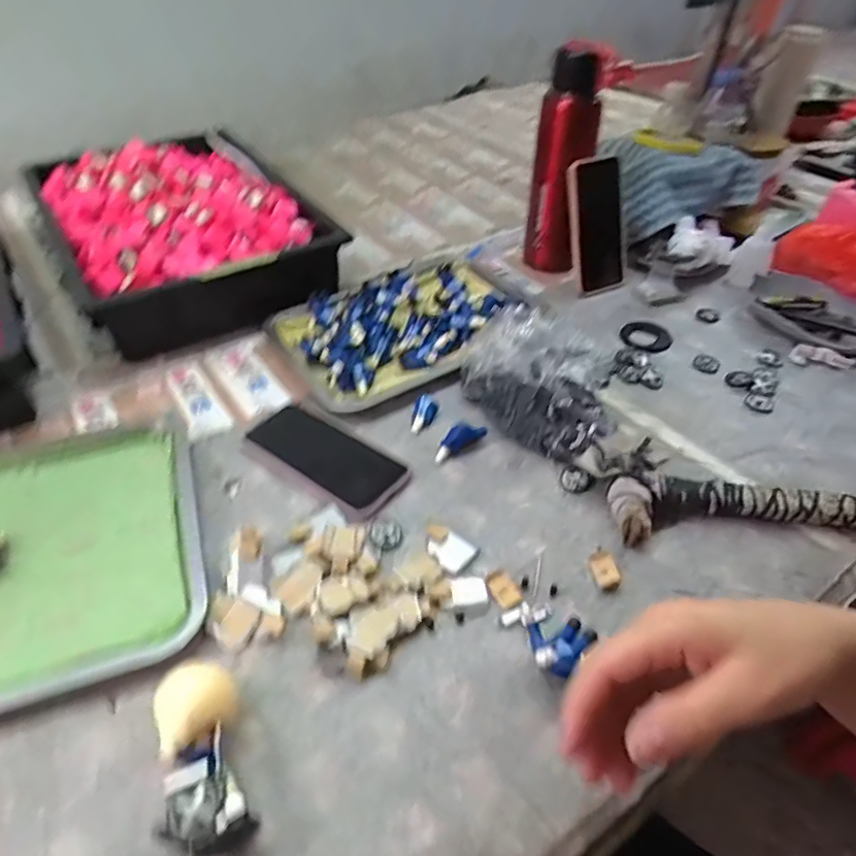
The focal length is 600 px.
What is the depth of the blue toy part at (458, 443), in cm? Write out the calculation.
Opposite edges: (435, 462), (485, 428)
Actual size across the line of sight ~ 5.9 cm
Size in the image = sqrt((485 - 435)**2 + (462 - 428)**2) = 60 px
Depth = focal length * actual size / size in the image = 600 * 5.9 / 60 = 59.0 cm
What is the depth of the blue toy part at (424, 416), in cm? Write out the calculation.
Opposite edges: (430, 395), (415, 434)
Actual size across the line of sight ~ 4.3 cm
Size in the image = sqrt((430 - 415)**2 + (434 - 395)**2) = 42 px
Depth = focal length * actual size / size in the image = 600 * 4.3 / 42 = 61.4 cm
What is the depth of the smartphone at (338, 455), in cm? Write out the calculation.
Opposite edges: (262, 420), (390, 499)
Actual size across the line of sight ~ 14.3 cm
Size in the image = sqrt((390 - 262)**2 + (499 - 420)**2) = 150 px
Depth = focal length * actual size / size in the image = 600 * 14.3 / 150 = 57.2 cm
